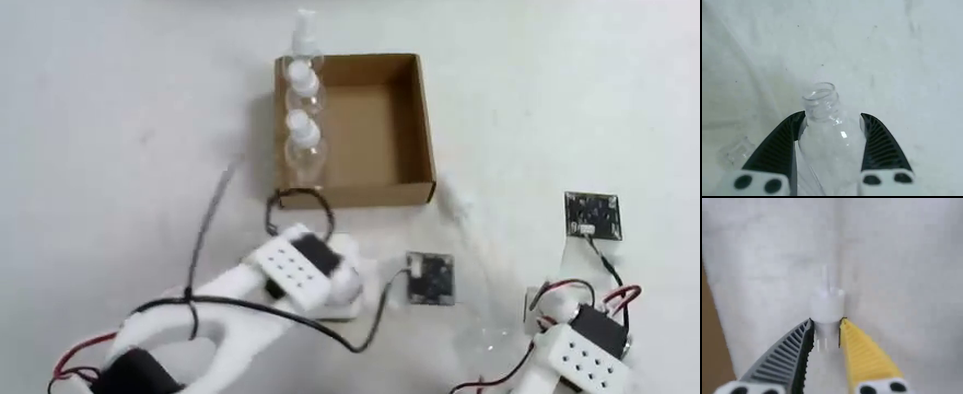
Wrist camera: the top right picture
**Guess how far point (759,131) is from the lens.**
It's 6 in away.

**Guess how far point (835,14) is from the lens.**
It's 6 in away.

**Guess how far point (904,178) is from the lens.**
It's 3 in away.

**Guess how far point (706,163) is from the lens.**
It's 6 in away.

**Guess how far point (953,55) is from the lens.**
It's 7 in away.

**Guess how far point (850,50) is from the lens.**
It's 7 in away.

